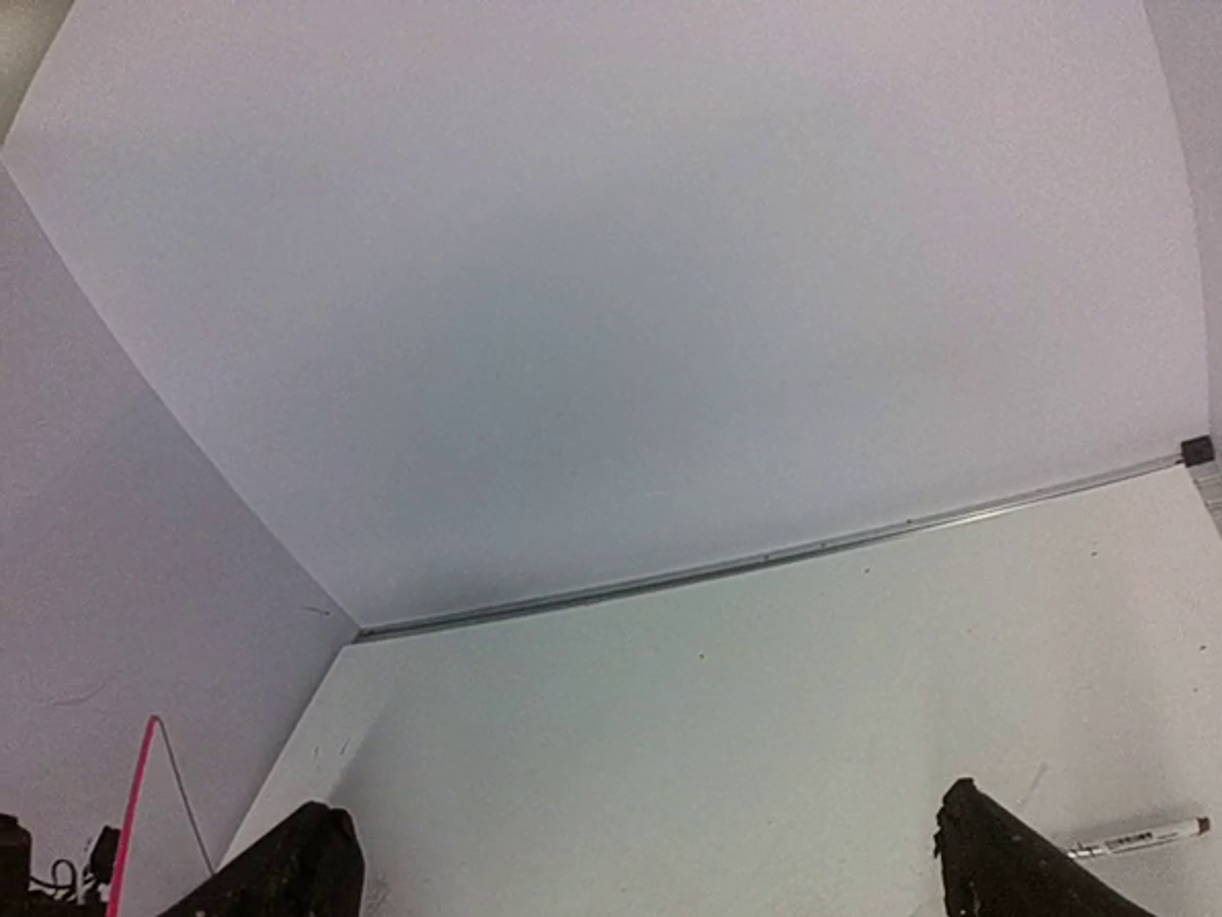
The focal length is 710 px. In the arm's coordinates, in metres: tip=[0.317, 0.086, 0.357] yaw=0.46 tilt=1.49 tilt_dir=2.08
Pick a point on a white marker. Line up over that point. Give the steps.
White marker: at (1192, 829)
Where the gripper would land: below the picture
Error right in the picture ≈ 0.177 m
Error up in the picture ≈ 0.096 m
Picture right, in the arm's axes = (cos(yaw), sin(yaw)) = (cos(0.46), sin(0.46)) = (0.896, 0.444)
Picture up, in the arm's axes = (-sin(yaw), cos(yaw)) = (-0.444, 0.896)
Move = error right × picture right + error up × picture up = 0.177 × (0.896, 0.444) + 0.096 × (-0.444, 0.896) = (0.116, 0.165) m
Goal = tip + move = (0.317, 0.086) + (0.116, 0.165) = (0.433, 0.251) m
Length of the move = √(0.116² + 0.165²) = 0.202 m
Already lined up (within 0.02 m)? 0.202 ≥ 0.02, so no
